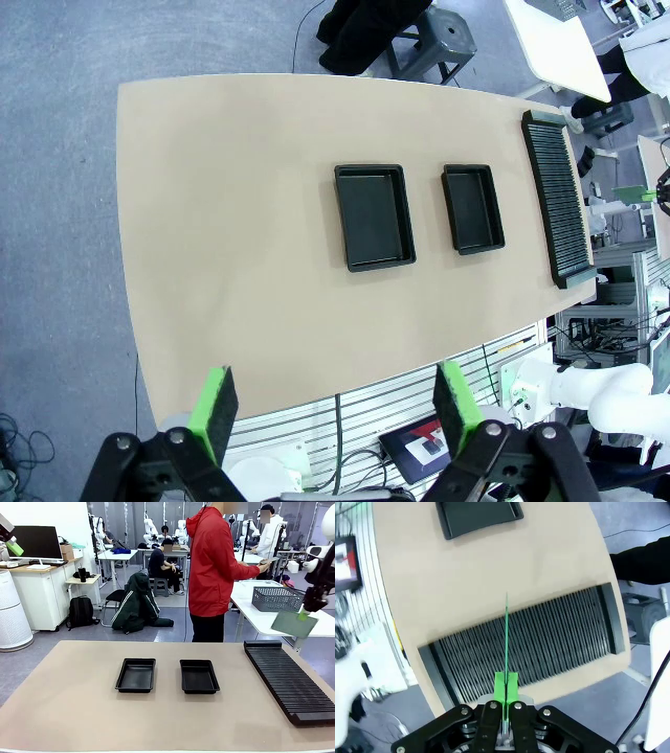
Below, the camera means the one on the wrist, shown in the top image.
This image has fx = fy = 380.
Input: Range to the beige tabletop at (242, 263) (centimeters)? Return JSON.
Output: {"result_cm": 59.9}
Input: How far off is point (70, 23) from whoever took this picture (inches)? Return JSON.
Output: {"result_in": 46.3}
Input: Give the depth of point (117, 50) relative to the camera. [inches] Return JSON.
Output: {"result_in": 50.1}
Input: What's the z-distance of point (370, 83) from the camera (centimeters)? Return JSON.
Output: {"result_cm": 71.9}
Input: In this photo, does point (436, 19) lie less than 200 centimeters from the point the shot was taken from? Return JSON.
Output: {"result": true}
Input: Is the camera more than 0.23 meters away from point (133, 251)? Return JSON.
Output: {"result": true}
